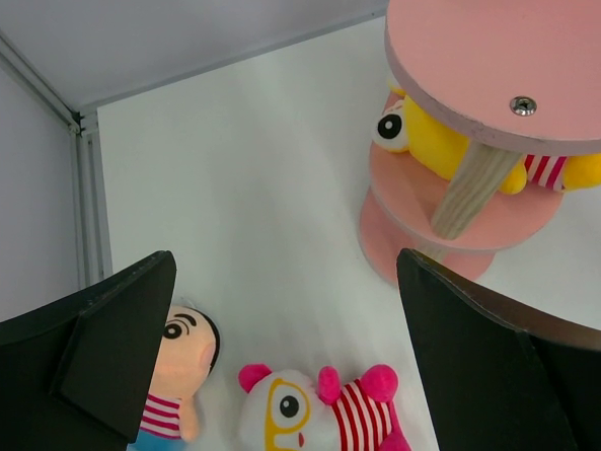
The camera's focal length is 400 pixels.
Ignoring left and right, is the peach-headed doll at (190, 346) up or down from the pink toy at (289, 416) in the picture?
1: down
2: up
2
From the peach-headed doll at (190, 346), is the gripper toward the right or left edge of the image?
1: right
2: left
1
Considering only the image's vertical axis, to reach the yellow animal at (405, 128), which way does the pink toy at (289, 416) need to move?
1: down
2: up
2
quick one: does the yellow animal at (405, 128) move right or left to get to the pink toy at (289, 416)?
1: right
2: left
2
